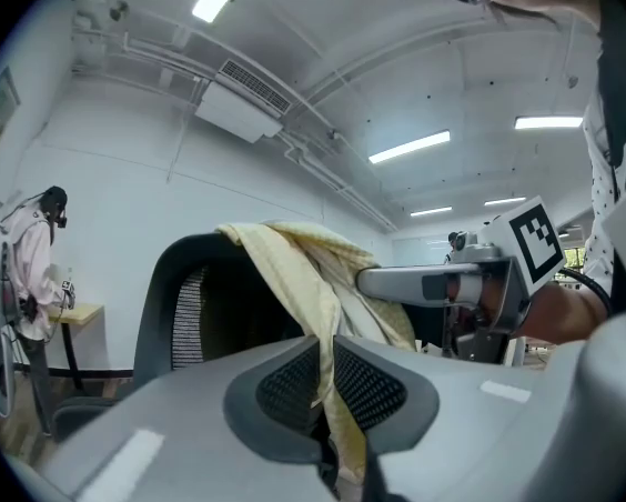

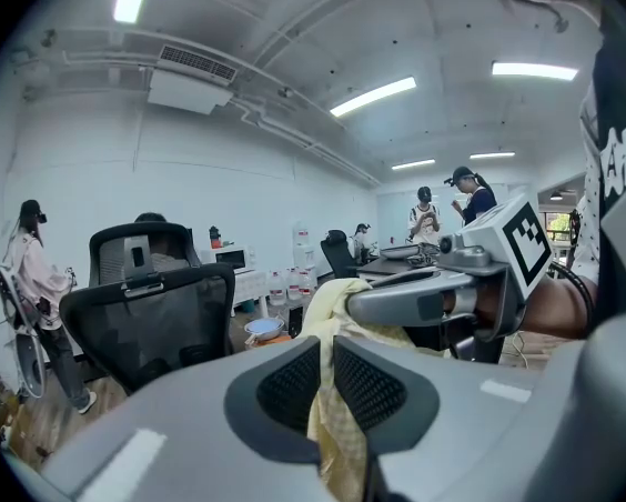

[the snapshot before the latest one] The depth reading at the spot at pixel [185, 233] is 164 cm.
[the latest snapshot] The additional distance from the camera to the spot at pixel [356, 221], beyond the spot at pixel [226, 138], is 317 cm.
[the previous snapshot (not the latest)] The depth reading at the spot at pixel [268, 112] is 167 cm.
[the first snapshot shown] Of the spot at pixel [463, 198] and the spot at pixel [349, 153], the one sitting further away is the spot at pixel [463, 198].
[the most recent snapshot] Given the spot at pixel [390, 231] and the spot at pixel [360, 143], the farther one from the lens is the spot at pixel [390, 231].
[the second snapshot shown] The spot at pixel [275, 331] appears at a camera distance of 122 cm.
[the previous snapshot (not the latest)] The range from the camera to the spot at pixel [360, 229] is 464 cm.
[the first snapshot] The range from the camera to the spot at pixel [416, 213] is 456 cm.
